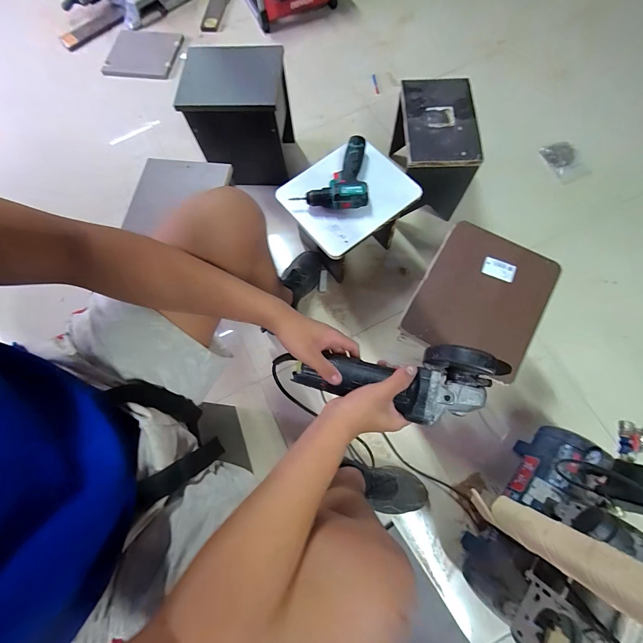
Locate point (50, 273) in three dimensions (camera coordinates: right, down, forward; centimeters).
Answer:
(-29.6, -5.2, 34.1)

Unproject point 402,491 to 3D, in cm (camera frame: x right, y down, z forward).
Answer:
(20.1, 42.1, 77.2)

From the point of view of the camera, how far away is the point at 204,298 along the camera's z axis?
1.338ft

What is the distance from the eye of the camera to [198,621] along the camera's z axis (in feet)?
0.845

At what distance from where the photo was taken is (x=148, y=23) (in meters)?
1.454

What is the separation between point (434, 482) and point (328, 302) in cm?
59.1

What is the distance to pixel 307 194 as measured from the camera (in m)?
0.782

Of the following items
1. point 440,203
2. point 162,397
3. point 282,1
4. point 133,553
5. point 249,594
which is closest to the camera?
point 249,594

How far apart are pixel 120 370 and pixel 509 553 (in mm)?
853

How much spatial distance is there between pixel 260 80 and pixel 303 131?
318 millimetres

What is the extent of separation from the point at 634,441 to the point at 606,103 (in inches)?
53.48

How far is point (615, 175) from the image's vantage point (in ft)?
3.655

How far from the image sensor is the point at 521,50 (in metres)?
1.369

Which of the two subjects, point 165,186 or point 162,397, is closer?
point 162,397

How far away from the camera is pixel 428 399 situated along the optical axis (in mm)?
387

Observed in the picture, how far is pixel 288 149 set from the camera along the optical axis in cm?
122.9

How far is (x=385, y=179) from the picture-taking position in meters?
0.841

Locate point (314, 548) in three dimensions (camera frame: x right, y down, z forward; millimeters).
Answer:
(-7, 243, 334)

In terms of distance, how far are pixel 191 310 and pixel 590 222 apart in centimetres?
129.4

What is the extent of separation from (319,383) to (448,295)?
1.095 feet

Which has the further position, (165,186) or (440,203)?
(440,203)

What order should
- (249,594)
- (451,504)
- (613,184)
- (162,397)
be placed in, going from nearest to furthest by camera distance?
(249,594)
(162,397)
(451,504)
(613,184)

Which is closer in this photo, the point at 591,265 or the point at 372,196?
the point at 372,196
